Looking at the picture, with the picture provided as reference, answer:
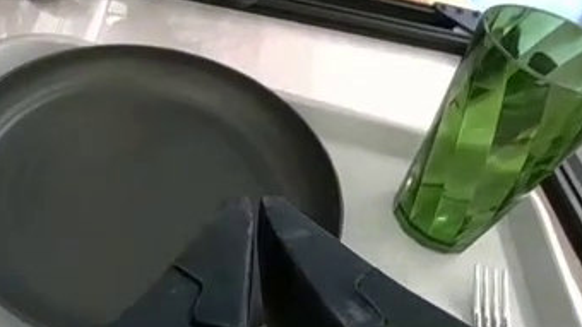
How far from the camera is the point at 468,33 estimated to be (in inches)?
25.18

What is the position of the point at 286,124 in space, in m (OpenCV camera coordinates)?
(-0.005, -0.030, 0.421)

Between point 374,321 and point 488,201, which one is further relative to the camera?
point 488,201

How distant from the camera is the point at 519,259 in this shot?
43.4 centimetres

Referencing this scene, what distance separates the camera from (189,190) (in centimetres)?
38.0

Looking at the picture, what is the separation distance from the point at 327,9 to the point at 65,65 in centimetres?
30.7

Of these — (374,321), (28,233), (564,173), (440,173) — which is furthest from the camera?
(564,173)

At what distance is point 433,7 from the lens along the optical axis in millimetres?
661

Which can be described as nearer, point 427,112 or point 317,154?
point 317,154

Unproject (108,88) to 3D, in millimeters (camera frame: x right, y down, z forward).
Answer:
(-142, -59, 416)

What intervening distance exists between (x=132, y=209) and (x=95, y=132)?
0.074 meters

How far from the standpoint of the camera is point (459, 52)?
2.064 feet

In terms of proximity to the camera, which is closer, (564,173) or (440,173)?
(440,173)

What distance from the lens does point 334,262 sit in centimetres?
7.8

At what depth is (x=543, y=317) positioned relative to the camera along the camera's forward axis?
396 mm

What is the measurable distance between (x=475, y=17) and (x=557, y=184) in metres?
0.247

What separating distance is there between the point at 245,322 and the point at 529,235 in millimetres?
417

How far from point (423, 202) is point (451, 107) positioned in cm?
7.3

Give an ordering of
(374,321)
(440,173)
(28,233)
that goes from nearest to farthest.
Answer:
(374,321)
(28,233)
(440,173)

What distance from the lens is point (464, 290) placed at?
40.1cm

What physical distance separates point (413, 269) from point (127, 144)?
0.218 m

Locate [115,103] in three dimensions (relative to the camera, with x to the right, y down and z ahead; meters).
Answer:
(-0.135, -0.046, 0.412)

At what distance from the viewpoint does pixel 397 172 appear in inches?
18.45
